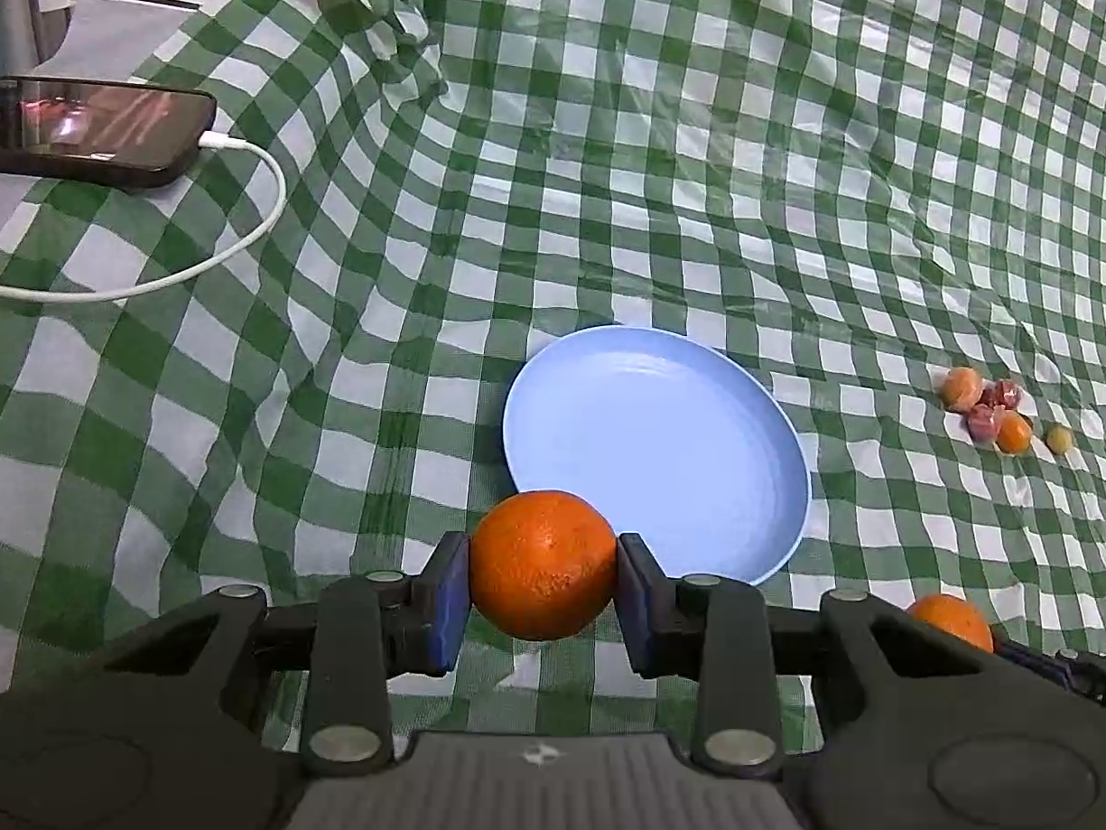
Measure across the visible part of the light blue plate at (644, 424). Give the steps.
Real size ≈ 20.2 cm
Edge pixels: (524, 367), (802, 526)
Size in pixels = √((802 − 524)² + (526 − 367)²) = 320 px
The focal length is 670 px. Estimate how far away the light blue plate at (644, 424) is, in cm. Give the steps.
Distance from the camera = focal length × real size ÷ size in pixels = 670 × 20.2 ÷ 320 = 42.3 cm
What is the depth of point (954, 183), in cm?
64.1
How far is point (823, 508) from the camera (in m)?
0.43
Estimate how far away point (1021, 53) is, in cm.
57.4
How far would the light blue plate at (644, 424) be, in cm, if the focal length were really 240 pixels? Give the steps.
Distance from the camera = focal length × real size ÷ size in pixels = 240 × 20.2 ÷ 320 = 15.2 cm
